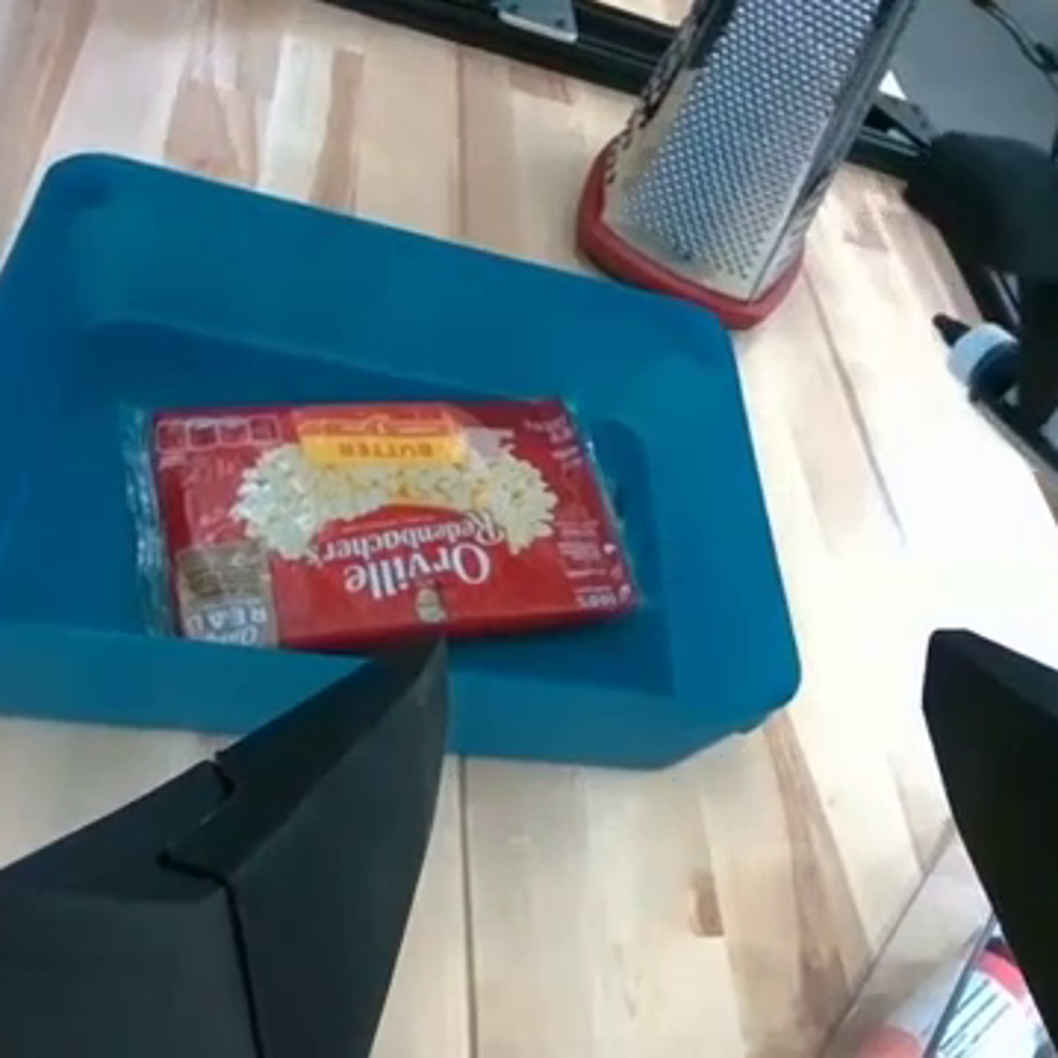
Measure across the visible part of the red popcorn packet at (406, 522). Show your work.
Physical span ≈ 16.6 cm
Edges: (142, 534), (610, 514)
Apparent span = √((610 − 142)² + (534 − 514)²) = 468 px
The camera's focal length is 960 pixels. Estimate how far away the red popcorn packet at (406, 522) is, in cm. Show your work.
Distance from the camera = focal length × physical span / apparent span = 960 × 16.6 / 468 = 34.1 cm
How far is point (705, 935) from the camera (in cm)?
31.5
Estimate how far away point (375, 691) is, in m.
0.09
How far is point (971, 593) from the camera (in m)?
0.47
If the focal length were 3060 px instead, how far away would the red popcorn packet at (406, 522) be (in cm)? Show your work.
Distance from the camera = focal length × physical span / apparent span = 3060 × 16.6 / 468 = 108.5 cm
